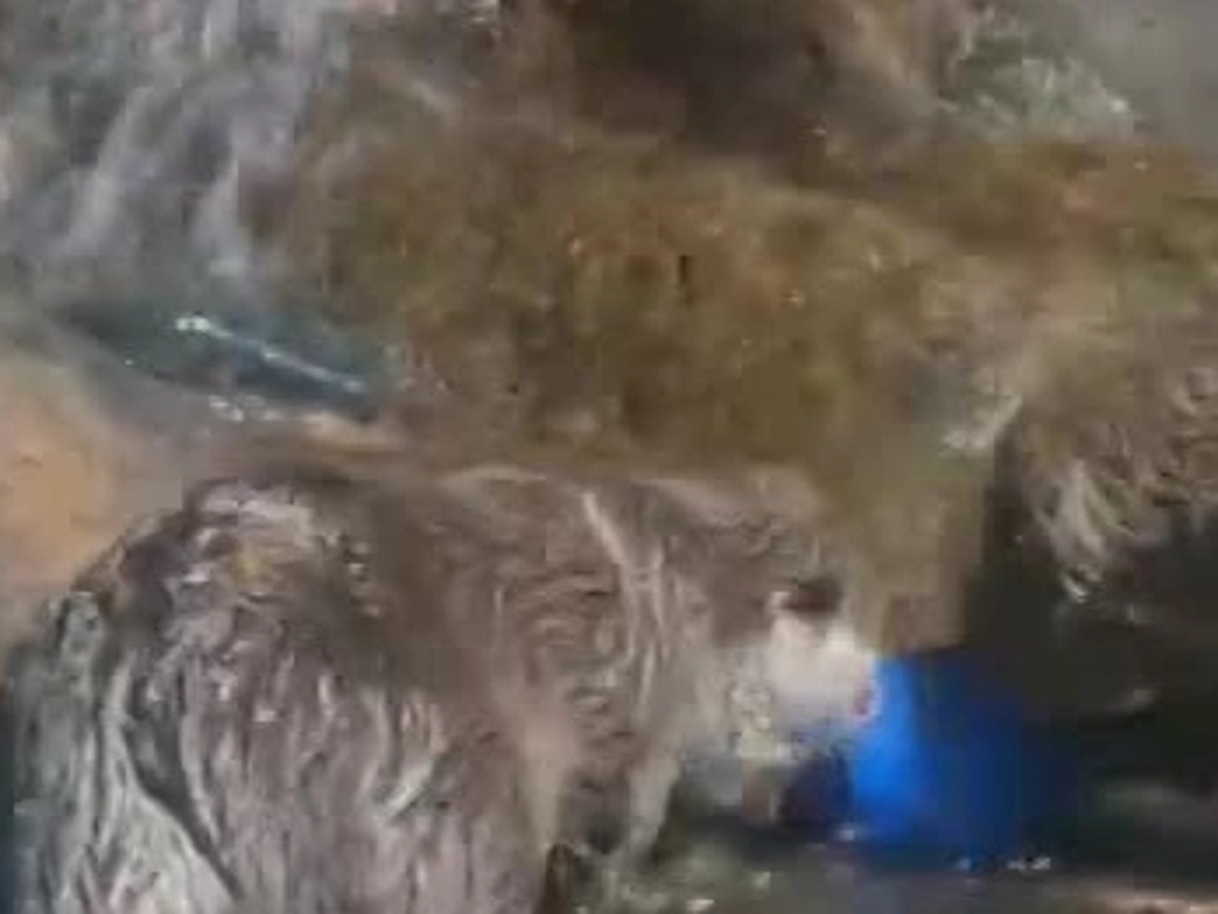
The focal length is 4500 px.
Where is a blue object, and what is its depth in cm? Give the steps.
Location: (950, 768)
Edge pixels: (866, 730), (1051, 821)
Span in pixels = √((1051 - 866)² + (821 - 730)²) = 206 px
Physical span ≈ 11.0 cm
Depth = focal length × physical span / span in pixels = 4500 × 11.0 / 206 = 240.3 cm
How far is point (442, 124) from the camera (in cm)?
240.4
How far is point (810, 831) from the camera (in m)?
2.387
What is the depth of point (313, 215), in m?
2.396
